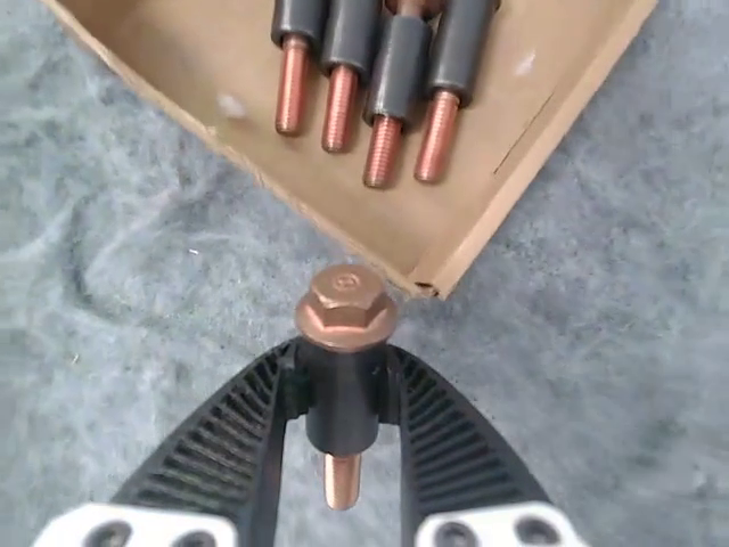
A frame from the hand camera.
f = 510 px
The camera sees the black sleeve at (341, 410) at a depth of 11.7 cm.
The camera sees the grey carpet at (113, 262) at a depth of 18.8 cm.
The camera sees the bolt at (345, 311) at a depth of 10.8 cm.
